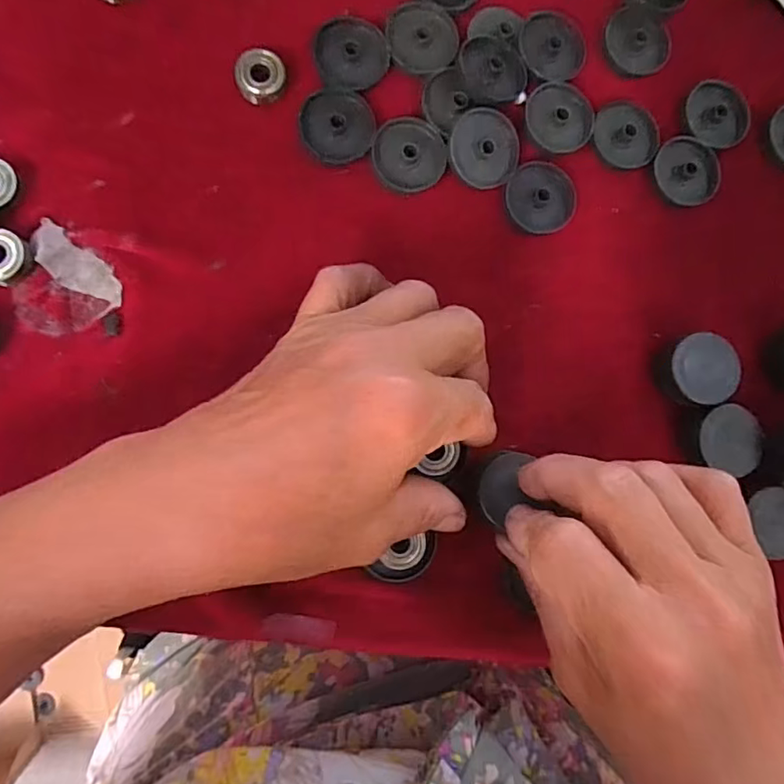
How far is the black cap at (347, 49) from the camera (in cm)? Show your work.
Endpoints: (313, 53), (390, 53)
Real size ≈ 3.4 cm
Size in pixels = 390 − 313 = 77 px
Focal length ≈ 550 px
Depth = focal length × real size / size in pixels = 550 × 3.4 / 77 = 24.3 cm
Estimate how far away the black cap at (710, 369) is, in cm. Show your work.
Endpoints: (707, 332), (707, 406)
Real size ≈ 3.5 cm
Size in pixels = 406 − 332 = 74 px
Depth = focal length × real size / size in pixels = 550 × 3.5 / 74 = 26.0 cm
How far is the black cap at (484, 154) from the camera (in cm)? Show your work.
Endpoints: (484, 107), (484, 190)
Real size ≈ 3.8 cm
Size in pixels = 190 − 107 = 83 px
Depth = focal length × real size / size in pixels = 550 × 3.8 / 83 = 25.2 cm
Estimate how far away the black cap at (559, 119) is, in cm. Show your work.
Endpoints: (559, 83), (559, 155)
Real size ≈ 3.4 cm
Size in pixels = 155 − 83 = 72 px
Depth = focal length × real size / size in pixels = 550 × 3.4 / 72 = 26.0 cm
